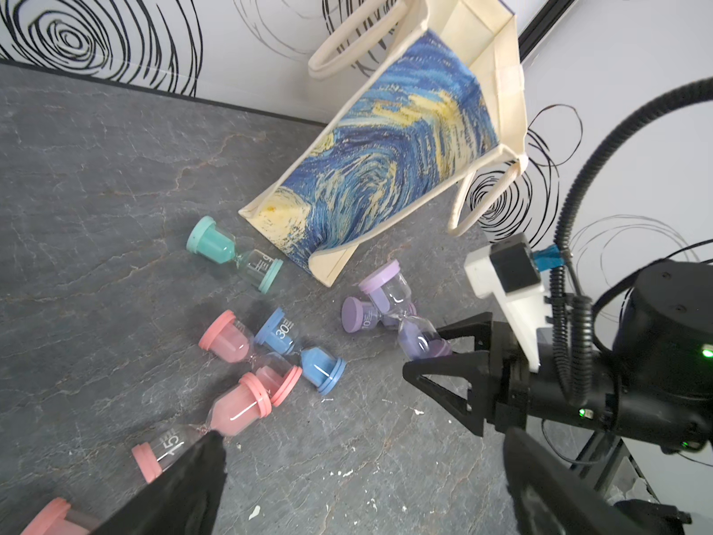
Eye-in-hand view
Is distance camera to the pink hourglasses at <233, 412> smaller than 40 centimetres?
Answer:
yes
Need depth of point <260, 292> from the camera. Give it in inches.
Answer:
about 14.8 inches
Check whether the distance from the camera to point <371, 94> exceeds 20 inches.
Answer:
no
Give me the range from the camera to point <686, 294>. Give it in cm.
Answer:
about 16.7 centimetres
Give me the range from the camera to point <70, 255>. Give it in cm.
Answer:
about 29.8 centimetres
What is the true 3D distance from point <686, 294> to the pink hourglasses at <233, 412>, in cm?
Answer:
about 34.0 centimetres
